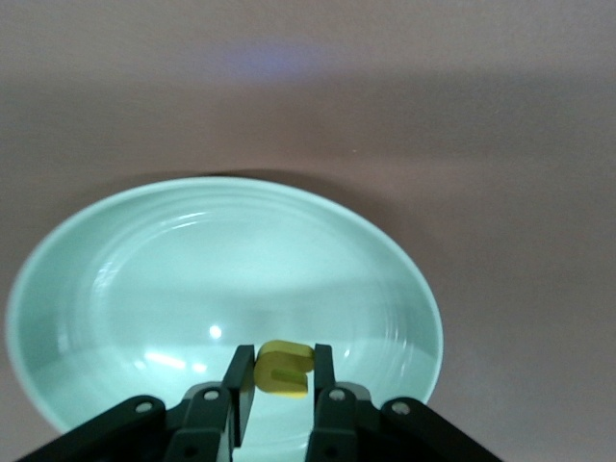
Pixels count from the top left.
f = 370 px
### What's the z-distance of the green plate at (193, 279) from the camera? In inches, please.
7.1in

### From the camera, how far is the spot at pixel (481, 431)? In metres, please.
0.246m

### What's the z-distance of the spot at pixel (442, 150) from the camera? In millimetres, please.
158mm

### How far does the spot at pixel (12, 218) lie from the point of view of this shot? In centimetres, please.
16.6cm

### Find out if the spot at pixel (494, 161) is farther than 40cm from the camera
no

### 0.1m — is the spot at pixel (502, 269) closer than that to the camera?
no

